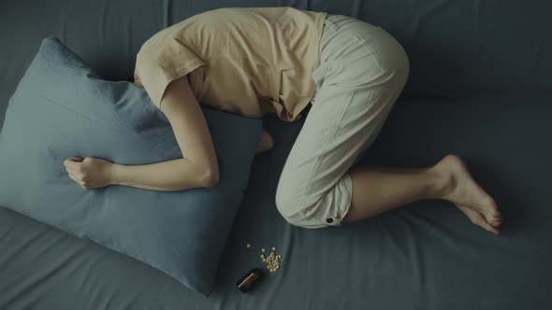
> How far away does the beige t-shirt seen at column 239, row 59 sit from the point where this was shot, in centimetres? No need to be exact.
143 cm.
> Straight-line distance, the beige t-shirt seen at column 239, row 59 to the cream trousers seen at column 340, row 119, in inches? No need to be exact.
12 in.
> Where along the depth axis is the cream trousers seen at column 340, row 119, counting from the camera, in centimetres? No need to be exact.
134 cm.
